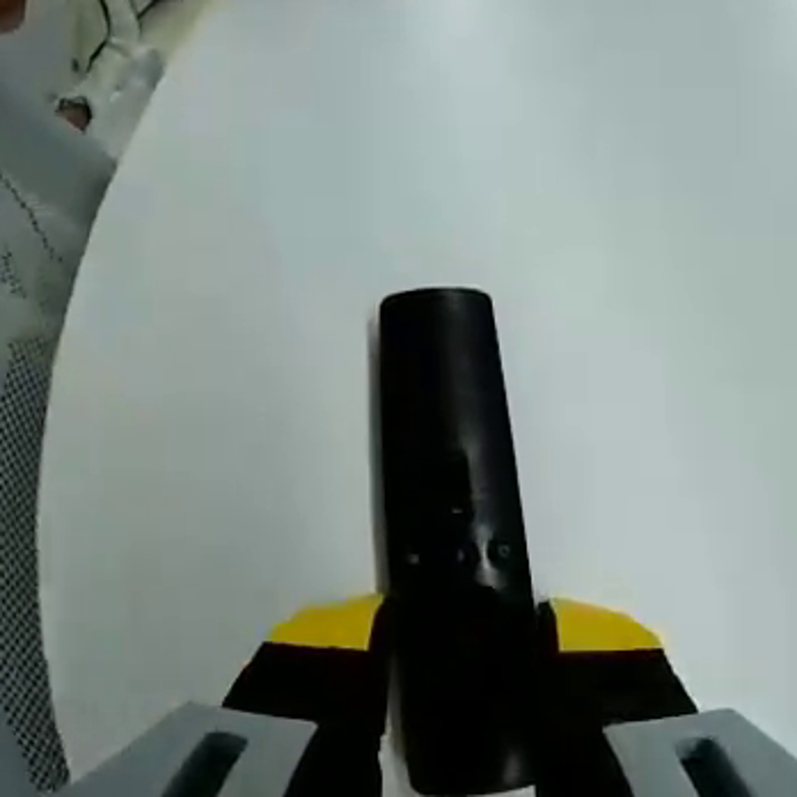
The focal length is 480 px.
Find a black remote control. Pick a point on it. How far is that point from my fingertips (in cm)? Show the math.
Where the fingertips would meet: pixel (498, 558), depth ≈ 12.8 cm
Black remote control: pixel (463, 617), depth ≈ 10.6 cm
Forward = object depth - fingertip depth = 10.6 - 12.8 = -2.2 cm
Right of the fingertips ≈ -1.0 cm
Down from the fingertips ≈ 0.7 cm
Distance = √(forward² + right² + down²) = √((-2.2)² + (-1.0)² + 0.7²) = 2.5 cm
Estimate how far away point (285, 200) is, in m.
0.216
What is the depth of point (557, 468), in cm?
15.9
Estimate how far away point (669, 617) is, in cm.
13.5
